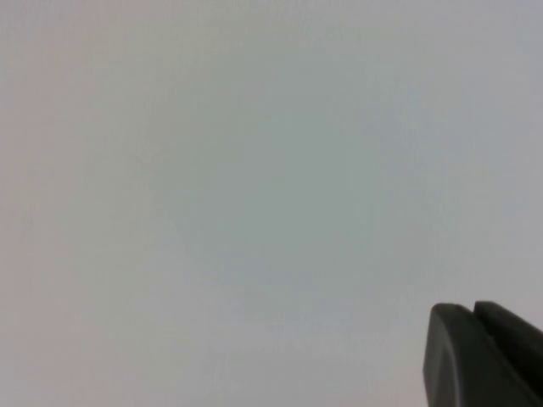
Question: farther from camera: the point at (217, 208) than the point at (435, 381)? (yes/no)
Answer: yes

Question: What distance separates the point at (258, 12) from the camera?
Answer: approximately 46.4 cm

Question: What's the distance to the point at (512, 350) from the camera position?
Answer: approximately 9.0 cm

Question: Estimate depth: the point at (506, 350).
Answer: approximately 9.1 cm

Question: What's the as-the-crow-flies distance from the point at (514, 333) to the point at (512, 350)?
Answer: approximately 0.5 cm

